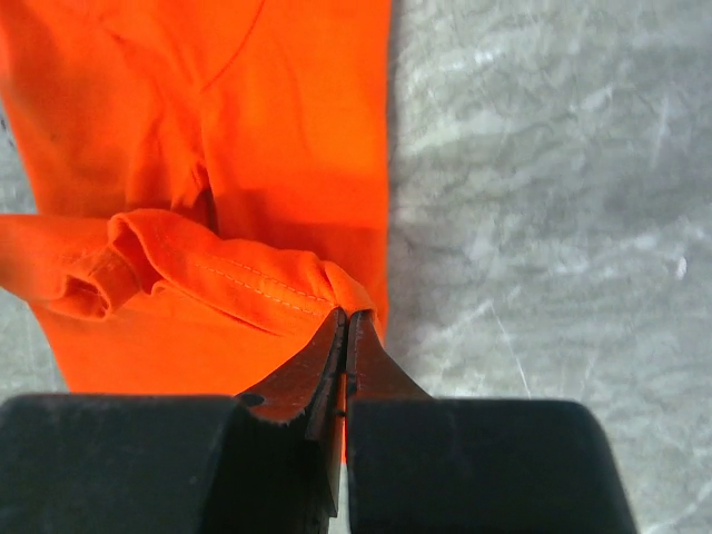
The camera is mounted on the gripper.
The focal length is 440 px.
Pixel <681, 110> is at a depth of 17.1 cm.
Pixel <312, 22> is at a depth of 18.1 cm.
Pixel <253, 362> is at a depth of 23.8 cm.
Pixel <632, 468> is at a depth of 23.7 cm.
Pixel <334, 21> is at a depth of 17.8 cm.
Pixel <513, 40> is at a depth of 17.4 cm.
